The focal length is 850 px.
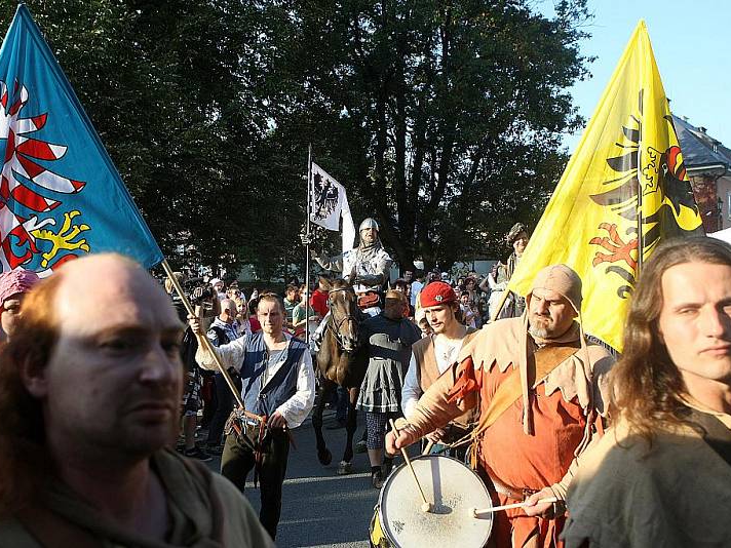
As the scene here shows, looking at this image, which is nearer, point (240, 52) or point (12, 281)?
point (12, 281)

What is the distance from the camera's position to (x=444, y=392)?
409 cm

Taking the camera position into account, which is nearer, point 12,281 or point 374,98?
point 12,281

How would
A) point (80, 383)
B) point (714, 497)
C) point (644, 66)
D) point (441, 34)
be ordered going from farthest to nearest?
point (441, 34) > point (644, 66) > point (714, 497) > point (80, 383)

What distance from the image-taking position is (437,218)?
2967 cm

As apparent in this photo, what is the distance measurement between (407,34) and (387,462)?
22076 mm

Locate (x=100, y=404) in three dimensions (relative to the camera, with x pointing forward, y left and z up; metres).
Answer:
(1.43, 0.45, -0.22)

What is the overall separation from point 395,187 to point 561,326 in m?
26.6

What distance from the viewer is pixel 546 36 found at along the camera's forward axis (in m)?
28.4

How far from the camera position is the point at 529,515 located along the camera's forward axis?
3640mm

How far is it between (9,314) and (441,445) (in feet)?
11.4

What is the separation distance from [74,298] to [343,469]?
7.61 meters

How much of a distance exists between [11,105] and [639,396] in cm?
388

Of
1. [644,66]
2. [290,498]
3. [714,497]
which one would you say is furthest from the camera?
[290,498]

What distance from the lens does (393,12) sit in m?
27.1

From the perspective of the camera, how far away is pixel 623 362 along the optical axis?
240 cm

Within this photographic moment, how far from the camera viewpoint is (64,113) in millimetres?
4767

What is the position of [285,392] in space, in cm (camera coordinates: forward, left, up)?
(581, 55, -81)

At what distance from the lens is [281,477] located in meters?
5.70

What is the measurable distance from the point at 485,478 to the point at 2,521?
9.65 ft

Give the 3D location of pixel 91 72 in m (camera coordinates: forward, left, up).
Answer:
(17.01, 5.52, 4.07)

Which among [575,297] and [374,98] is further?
[374,98]

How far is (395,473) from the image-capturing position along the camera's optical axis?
13.9 feet
